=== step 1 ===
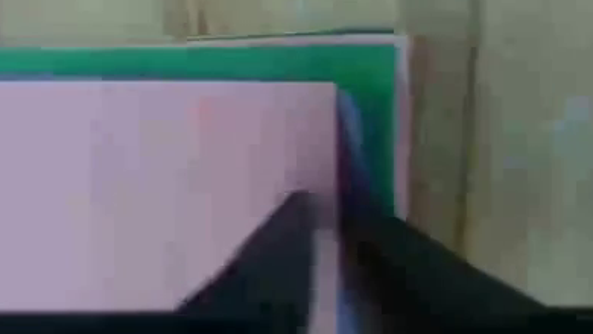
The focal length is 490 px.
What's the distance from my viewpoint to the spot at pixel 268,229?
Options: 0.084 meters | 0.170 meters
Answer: 0.084 meters
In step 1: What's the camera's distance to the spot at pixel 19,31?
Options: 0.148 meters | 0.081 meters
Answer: 0.148 meters
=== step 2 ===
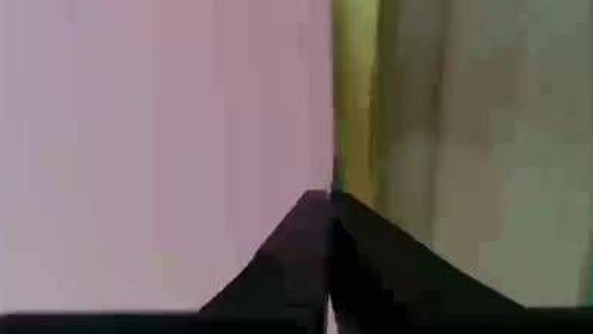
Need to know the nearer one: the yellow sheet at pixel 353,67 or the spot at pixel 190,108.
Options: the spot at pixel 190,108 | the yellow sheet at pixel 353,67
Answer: the yellow sheet at pixel 353,67
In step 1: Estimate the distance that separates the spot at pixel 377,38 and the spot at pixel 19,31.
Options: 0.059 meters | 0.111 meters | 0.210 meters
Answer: 0.111 meters
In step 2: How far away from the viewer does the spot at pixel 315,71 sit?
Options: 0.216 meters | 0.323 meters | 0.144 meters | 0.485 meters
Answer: 0.144 meters
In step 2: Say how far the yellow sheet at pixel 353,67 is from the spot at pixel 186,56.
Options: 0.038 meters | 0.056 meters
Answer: 0.056 meters
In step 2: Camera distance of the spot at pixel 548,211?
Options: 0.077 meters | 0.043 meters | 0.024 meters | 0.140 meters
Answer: 0.140 meters
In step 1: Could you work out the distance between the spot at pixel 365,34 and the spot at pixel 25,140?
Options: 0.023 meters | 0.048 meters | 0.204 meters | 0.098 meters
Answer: 0.098 meters
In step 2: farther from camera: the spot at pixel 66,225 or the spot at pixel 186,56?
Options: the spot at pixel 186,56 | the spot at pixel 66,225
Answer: the spot at pixel 66,225
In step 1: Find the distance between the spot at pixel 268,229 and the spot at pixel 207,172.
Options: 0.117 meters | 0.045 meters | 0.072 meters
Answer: 0.045 meters
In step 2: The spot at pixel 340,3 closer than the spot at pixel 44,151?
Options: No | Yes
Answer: Yes
